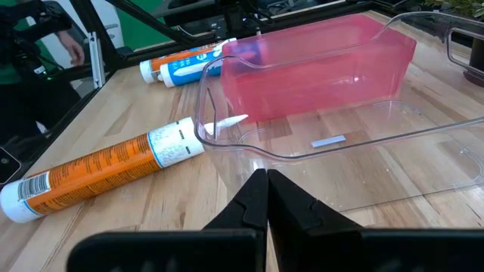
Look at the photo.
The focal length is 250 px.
To center the gripper on the orange sealant tube located at (39, 195), go left or right?
=> Left
Looking at the wrist feed, should the fingers be moved up or down to point at the orange sealant tube located at (39, 195)?
=> Down
In the direction the gripper is pointing, how far off is the orange sealant tube located at (39, 195) (cm)?
=> 12.1 cm
